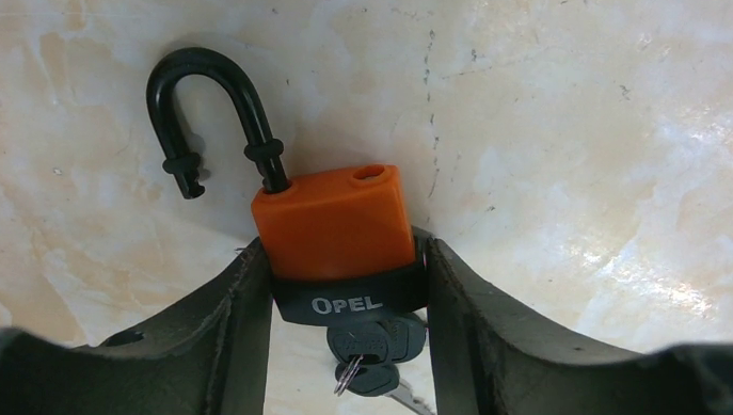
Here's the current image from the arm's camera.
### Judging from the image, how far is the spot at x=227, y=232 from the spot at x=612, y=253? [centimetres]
around 12.6 cm

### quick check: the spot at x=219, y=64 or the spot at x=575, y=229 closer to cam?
the spot at x=219, y=64

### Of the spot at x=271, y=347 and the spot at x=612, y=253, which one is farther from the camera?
the spot at x=271, y=347

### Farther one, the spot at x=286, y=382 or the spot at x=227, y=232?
the spot at x=286, y=382

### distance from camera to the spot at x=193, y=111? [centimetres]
around 12.7 cm

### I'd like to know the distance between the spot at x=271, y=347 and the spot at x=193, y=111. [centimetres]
around 9.8 cm

